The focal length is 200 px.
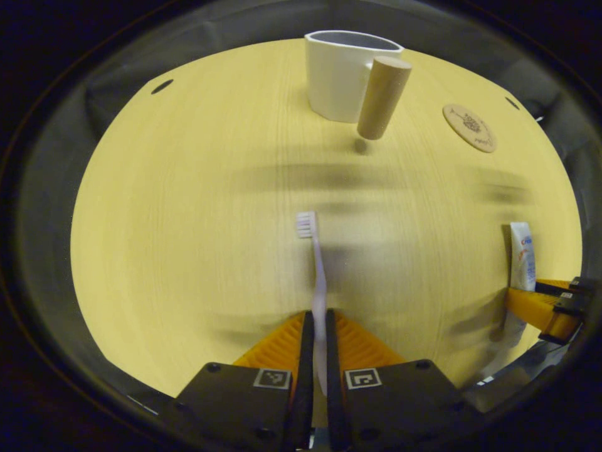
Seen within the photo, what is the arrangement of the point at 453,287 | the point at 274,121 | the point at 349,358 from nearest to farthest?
the point at 349,358
the point at 453,287
the point at 274,121

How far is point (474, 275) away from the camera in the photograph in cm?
13.2

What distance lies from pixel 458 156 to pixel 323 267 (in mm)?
204

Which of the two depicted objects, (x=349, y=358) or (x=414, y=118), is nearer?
(x=349, y=358)

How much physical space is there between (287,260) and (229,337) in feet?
0.311

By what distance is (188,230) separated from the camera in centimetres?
16.3

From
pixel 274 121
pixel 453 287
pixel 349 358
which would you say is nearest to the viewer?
pixel 349 358

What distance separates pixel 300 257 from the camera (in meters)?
0.151

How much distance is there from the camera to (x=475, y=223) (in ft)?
0.472

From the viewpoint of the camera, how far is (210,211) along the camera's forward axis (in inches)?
6.51

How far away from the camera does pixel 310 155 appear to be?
170 mm

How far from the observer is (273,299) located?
0.476 feet

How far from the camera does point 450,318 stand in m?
0.126

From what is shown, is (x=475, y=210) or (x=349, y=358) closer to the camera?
(x=349, y=358)

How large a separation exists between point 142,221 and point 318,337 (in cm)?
21.5

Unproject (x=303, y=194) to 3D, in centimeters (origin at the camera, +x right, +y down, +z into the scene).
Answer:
(0.2, -2.9, 16.2)

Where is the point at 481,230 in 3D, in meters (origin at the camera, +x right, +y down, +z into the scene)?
(0.182, 0.004, 0.141)

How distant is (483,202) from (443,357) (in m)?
0.189

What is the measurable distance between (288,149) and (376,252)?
128mm

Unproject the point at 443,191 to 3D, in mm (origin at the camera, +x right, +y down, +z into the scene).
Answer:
(134, -38, 154)

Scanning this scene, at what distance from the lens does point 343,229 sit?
0.153 metres
